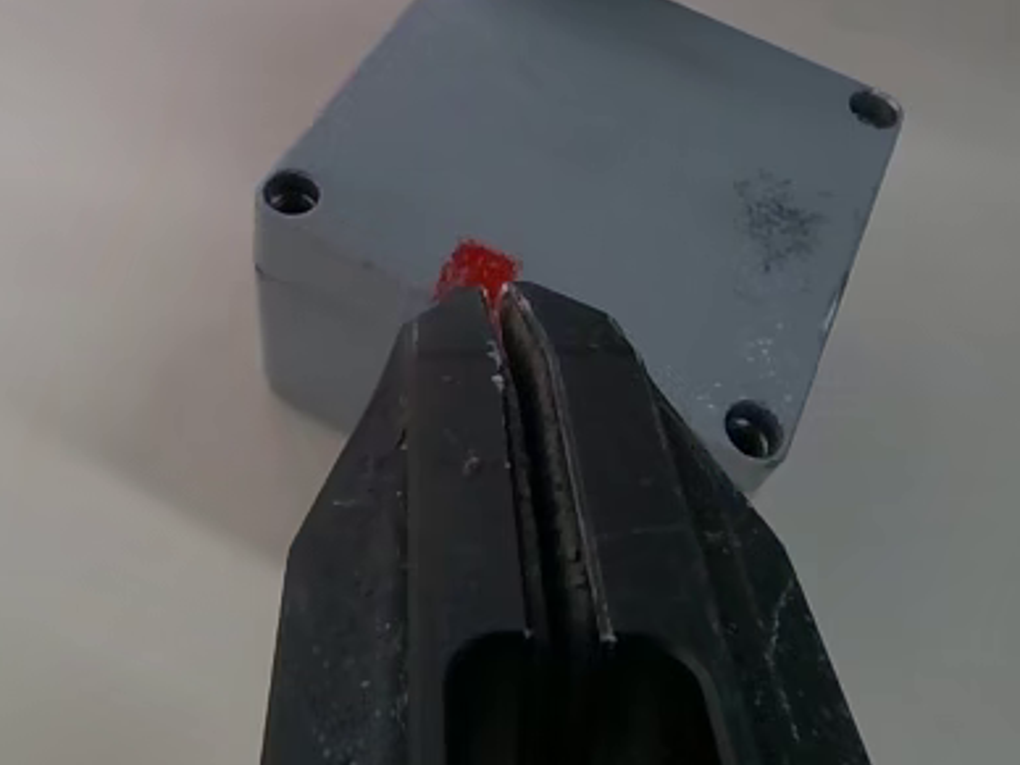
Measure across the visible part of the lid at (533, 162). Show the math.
Physical span ≈ 7.4 cm
Edges: (346, 87), (841, 286)
Span in pixels = √((841 − 346)² + (286 − 87)²) = 534 px
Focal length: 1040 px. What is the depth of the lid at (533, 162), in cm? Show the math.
Distance from the camera = focal length × physical span / span in pixels = 1040 × 7.4 / 534 = 14.4 cm
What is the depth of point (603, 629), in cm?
5.7
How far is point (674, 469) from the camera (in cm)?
6.7
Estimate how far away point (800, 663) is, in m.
0.059
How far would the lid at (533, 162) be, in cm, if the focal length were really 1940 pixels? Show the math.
Distance from the camera = focal length × physical span / span in pixels = 1940 × 7.4 / 534 = 26.9 cm
